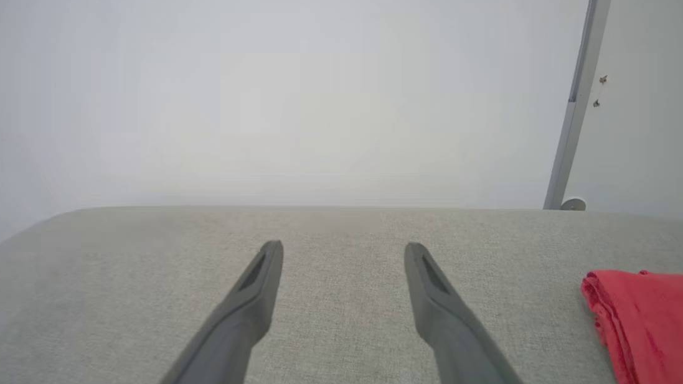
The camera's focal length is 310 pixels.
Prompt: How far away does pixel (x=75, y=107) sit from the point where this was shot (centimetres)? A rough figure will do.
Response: about 61 centimetres

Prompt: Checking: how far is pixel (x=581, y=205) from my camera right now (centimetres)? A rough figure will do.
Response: about 60 centimetres

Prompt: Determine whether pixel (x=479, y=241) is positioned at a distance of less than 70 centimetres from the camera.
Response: yes

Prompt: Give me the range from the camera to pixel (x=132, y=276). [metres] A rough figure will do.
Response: about 0.34 metres

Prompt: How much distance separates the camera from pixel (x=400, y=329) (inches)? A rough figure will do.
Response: about 9 inches

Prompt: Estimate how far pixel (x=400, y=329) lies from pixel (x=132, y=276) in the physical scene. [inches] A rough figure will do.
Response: about 12 inches

